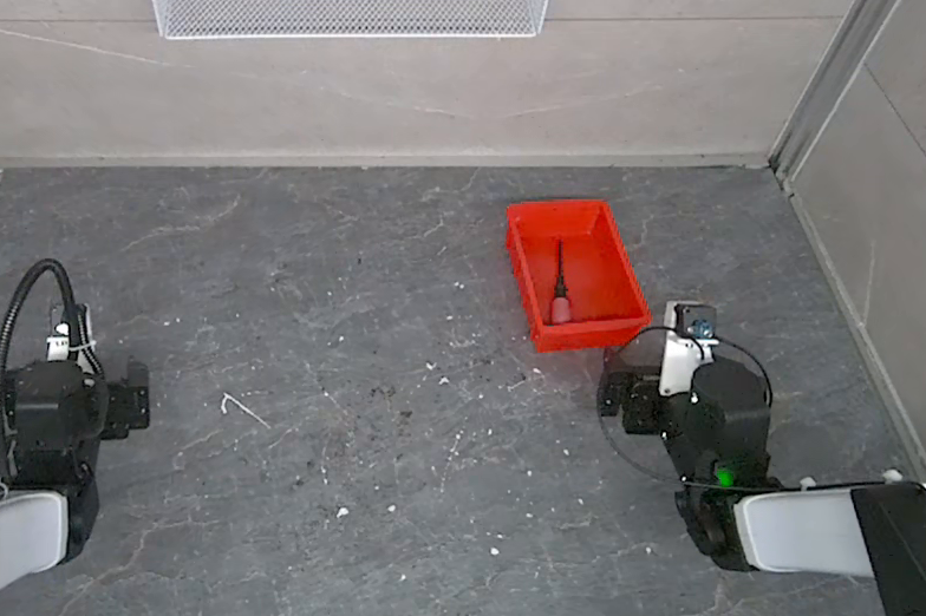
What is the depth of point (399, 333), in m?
1.056
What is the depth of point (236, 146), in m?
1.251
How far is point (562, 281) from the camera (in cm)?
108.5
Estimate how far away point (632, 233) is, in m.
1.164
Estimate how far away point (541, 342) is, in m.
1.039
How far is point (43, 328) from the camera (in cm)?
105.9
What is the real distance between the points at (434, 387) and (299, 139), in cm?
43.1
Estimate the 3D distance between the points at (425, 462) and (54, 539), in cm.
42.7
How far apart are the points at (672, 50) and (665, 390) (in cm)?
49.6
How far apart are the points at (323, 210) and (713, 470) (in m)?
0.608
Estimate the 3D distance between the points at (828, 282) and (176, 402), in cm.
88.0
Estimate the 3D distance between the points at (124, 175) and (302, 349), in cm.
39.3
